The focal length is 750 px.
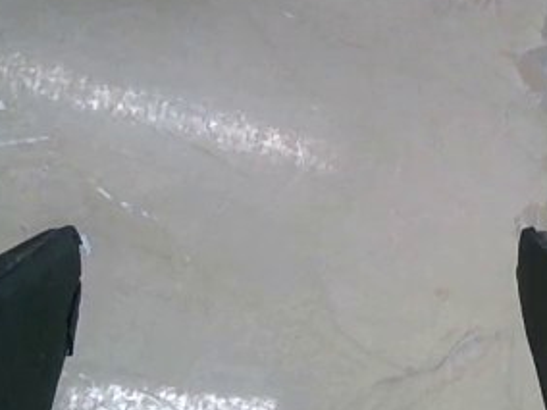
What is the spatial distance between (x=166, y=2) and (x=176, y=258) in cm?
10.0

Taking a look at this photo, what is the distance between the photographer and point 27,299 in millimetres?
126

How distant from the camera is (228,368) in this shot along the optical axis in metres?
0.32

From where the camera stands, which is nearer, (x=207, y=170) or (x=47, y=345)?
(x=47, y=345)

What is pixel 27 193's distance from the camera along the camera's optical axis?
27.6 cm

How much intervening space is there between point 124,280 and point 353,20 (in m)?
0.15

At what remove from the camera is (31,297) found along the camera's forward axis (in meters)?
0.13

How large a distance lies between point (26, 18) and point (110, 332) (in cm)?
12.0

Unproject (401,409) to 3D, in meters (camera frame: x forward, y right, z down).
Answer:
(0.362, 0.061, 0.095)

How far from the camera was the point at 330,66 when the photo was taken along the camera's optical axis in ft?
1.06

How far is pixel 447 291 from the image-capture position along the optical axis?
367 mm

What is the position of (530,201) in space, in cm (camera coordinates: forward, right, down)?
(38.5, 13.5, -0.2)

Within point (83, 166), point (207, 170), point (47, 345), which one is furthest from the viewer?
point (207, 170)

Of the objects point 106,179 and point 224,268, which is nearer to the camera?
point 106,179

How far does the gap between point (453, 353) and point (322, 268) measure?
89 mm

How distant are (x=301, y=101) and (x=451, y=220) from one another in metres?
0.10

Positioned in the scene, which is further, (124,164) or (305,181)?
(305,181)

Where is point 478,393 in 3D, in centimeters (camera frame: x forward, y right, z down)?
(38.3, 10.4, 9.4)

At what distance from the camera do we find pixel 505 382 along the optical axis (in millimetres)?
391

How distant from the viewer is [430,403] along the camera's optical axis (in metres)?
0.37

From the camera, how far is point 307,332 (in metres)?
0.33

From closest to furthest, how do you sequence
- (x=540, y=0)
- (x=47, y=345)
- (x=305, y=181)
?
(x=47, y=345) → (x=305, y=181) → (x=540, y=0)

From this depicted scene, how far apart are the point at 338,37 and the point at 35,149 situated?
0.13m
